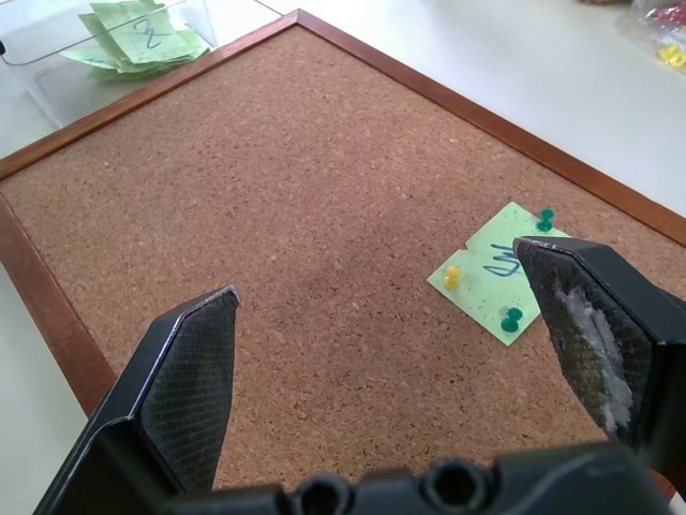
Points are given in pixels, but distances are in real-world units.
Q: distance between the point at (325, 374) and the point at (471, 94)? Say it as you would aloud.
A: Twenty-four centimetres.
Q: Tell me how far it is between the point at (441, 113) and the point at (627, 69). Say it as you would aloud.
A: Seventeen centimetres.
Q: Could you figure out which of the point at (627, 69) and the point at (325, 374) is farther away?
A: The point at (627, 69).
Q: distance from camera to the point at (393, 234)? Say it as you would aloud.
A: Twenty-four centimetres.
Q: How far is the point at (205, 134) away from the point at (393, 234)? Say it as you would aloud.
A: Fifteen centimetres.
